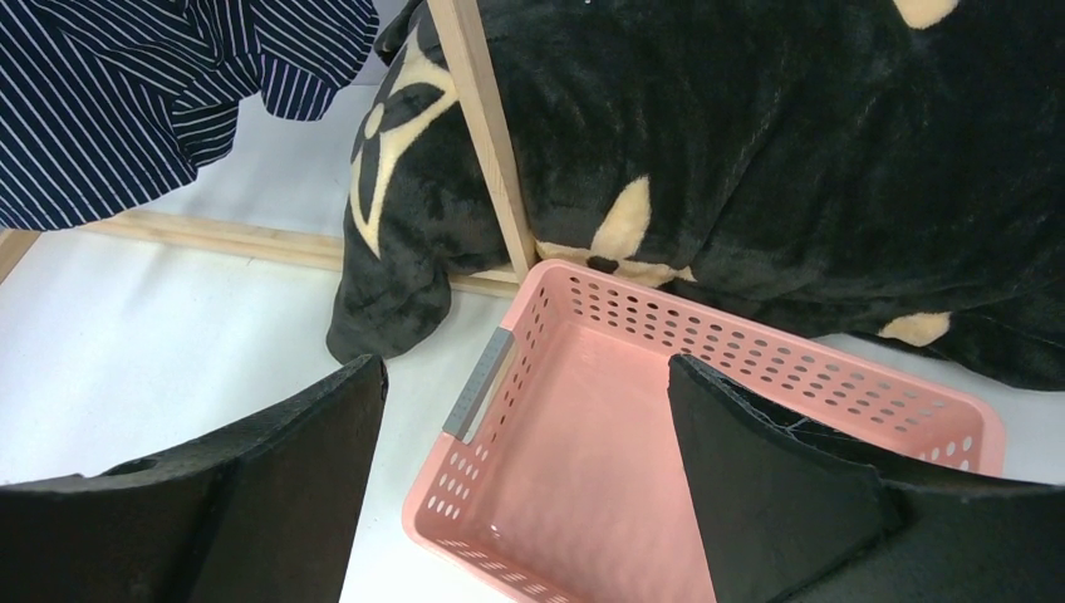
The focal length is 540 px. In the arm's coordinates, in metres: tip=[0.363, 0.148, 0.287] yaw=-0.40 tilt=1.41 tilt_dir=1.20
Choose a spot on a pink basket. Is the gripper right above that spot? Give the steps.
Pink basket: at (549, 499)
Where the gripper would land: (586, 519)
Error right in the picture ≈ -0.026 m
Error up in the picture ≈ 0.014 m
Picture right, in the arm's axes = (cos(yaw), sin(yaw)) = (cos(-0.40), sin(-0.40)) = (0.921, -0.389)
Picture up, in the arm's axes = (-sin(yaw), cos(yaw)) = (0.389, 0.921)
Move = error right × picture right + error up × picture up = -0.026 × (0.921, -0.389) + 0.014 × (0.389, 0.921) = (-0.018, 0.023) m
New position = tip + move = (0.363, 0.148) + (-0.018, 0.023) = (0.345, 0.171) m
Length of the move = √((-0.018)² + 0.023²) = 0.029 m
Lined up (within 0.02 m)? 0.029 ≥ 0.02, so no
